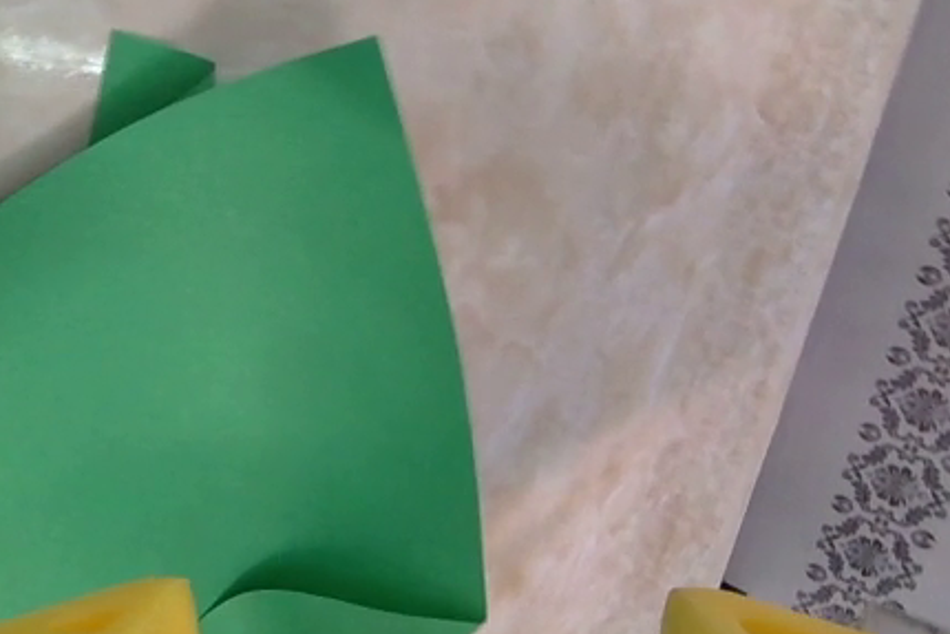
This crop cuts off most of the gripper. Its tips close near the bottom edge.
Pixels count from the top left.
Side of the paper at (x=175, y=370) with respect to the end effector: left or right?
I'm going with left.

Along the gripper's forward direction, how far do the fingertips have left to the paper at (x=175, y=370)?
5.7 cm ahead.

